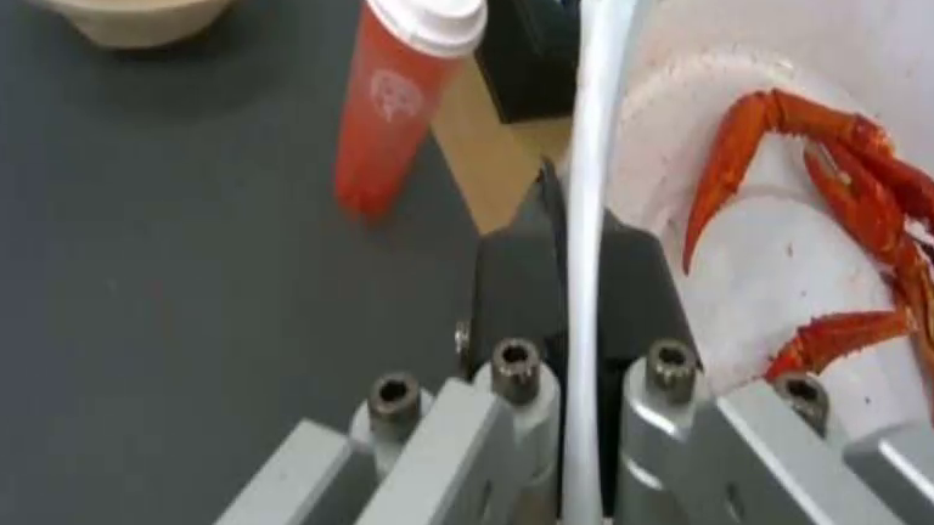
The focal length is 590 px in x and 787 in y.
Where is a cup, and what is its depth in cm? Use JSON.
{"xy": [422, 16], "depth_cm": 37.7}
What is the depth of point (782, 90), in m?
0.194
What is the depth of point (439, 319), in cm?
52.0
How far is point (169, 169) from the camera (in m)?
0.463
